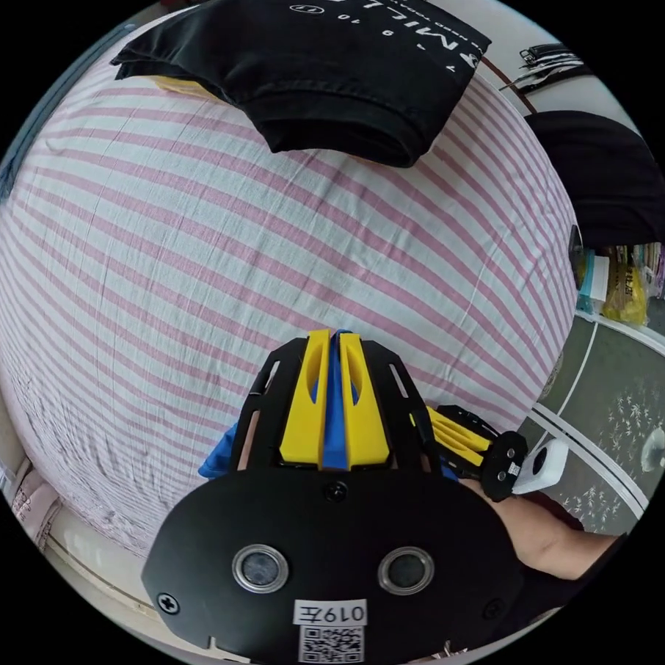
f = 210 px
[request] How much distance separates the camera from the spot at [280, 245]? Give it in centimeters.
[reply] I'd estimate 19.5 cm.
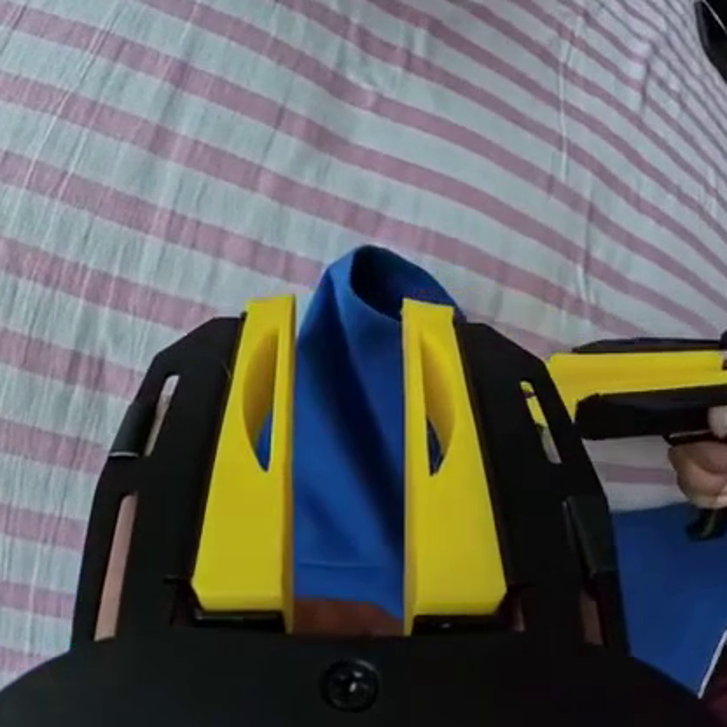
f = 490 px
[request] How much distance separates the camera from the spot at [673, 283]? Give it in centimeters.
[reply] I'd estimate 41.4 cm.
